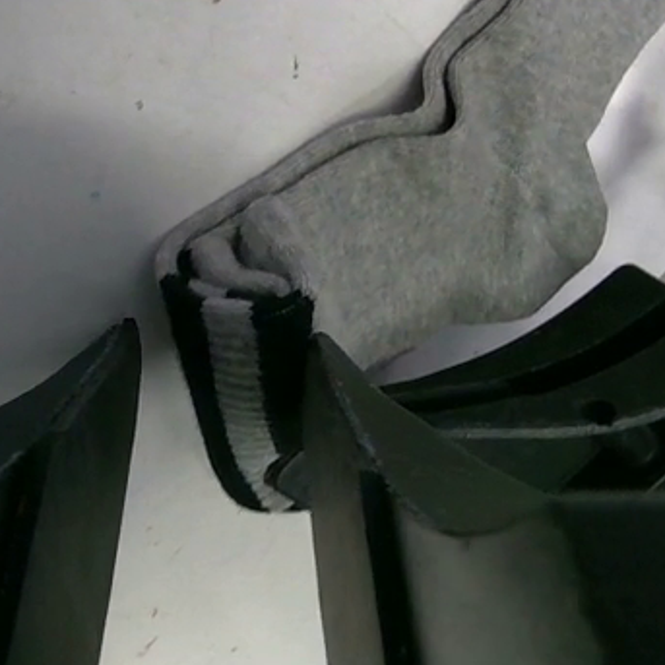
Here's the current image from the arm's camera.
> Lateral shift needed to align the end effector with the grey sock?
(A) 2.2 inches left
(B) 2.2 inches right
B
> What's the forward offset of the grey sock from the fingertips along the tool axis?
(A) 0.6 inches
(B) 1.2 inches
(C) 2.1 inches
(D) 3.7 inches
C
